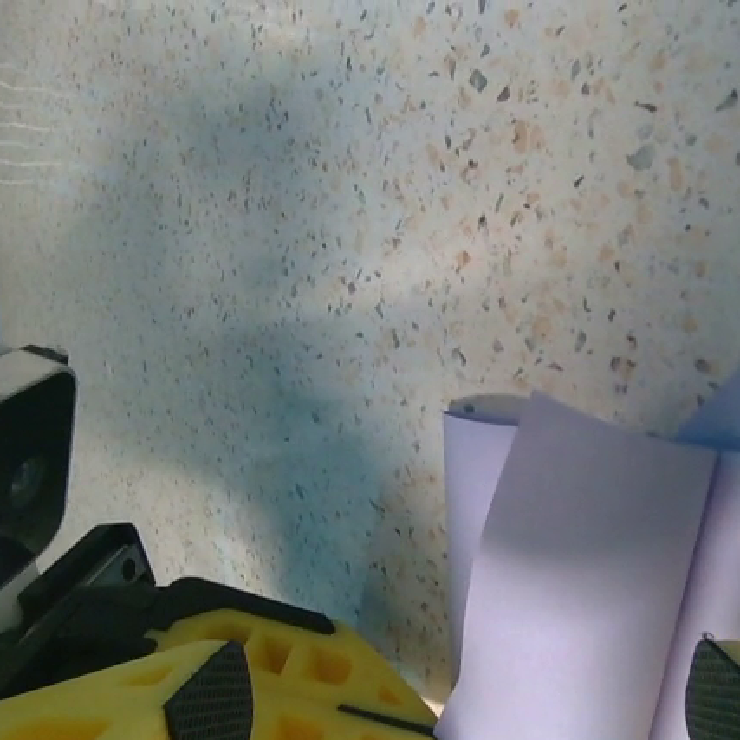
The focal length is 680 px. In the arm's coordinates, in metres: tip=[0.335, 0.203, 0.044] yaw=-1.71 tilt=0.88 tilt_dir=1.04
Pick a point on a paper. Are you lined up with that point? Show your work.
Paper: pixel (595, 588)
Where the gripper would land if lowered vertically: (570, 625)
Error right in the image ~ 0.003 m
Error up in the image ~ 0.006 m
Image right, in the arm's axes = (cos(yaw), sin(yaw)) = (cos(-1.71), sin(-1.71)) = (-0.139, -0.990)
Image up, in the arm's axes = (-sin(yaw), cos(yaw)) = (0.990, -0.139)
Move = error right * image right + error up * image up = 0.003 * (-0.139, -0.990) + 0.006 * (0.990, -0.139) = (0.006, -0.004) m
New position = tip + move = (0.335, 0.203) + (0.006, -0.004) = (0.341, 0.199) m
Distance to move = sqrt(0.006**2 + (-0.004)**2) = 0.007 m
Lined up (within 0.02 m)? 0.007 < 0.02, so yes
